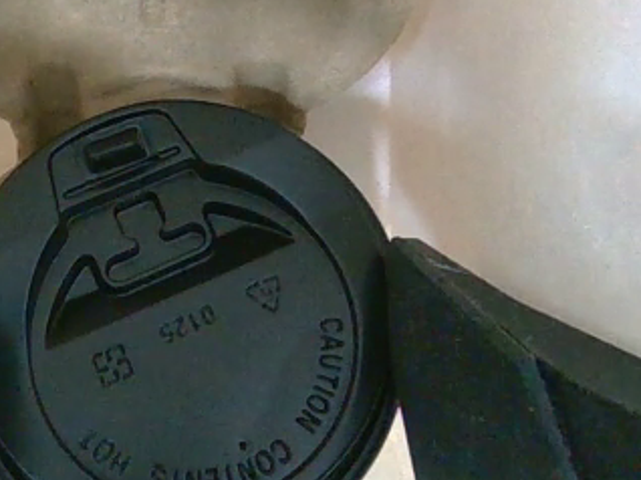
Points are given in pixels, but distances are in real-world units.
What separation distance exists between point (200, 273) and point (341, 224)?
1.11 inches

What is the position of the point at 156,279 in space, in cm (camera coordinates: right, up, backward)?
(-3.0, -0.7, -14.5)

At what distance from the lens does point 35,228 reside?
0.138 meters

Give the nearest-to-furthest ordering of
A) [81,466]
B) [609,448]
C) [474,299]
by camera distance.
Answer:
1. [609,448]
2. [474,299]
3. [81,466]

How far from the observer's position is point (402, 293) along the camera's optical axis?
0.456 ft

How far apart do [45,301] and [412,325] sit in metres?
0.063

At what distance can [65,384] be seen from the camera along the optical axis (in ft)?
0.444

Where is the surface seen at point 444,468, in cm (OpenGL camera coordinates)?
(1.7, -3.2, -12.1)

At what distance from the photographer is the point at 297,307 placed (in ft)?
0.488

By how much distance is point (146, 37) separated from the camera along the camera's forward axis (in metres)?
0.164

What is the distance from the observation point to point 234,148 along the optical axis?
15.4cm

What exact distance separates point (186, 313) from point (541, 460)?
0.241ft

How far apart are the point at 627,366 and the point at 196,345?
0.075m

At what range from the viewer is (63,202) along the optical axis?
0.465 ft

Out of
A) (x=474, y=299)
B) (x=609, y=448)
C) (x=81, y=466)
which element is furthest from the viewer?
(x=81, y=466)

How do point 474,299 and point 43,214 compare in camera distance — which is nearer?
point 474,299

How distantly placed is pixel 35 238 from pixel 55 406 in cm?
2.9

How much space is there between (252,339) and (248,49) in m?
0.064

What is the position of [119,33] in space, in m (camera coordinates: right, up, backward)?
(-0.043, 0.044, -0.163)

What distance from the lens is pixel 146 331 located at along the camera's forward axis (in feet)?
0.468

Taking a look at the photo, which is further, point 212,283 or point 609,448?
point 212,283

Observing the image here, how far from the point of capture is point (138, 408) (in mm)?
140

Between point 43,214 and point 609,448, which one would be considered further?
point 43,214
